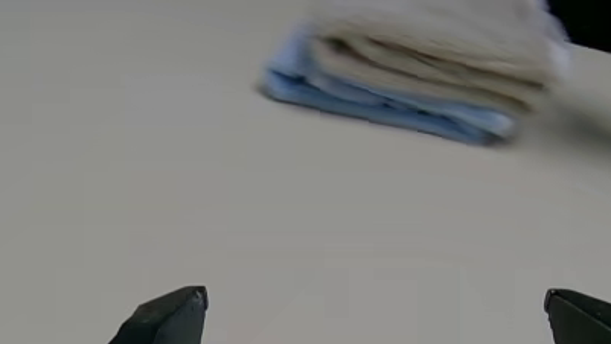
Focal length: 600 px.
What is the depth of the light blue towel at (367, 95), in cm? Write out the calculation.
Physical size ≈ 16.9 cm
Edge pixels: (274, 56), (480, 144)
Size in the image = √((480 − 274)² + (144 − 56)²) = 224 px
Depth = focal length × physical size / size in the image = 600 × 16.9 / 224 = 45.3 cm
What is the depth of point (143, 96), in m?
0.43
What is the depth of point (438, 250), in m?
0.32
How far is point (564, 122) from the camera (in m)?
0.49
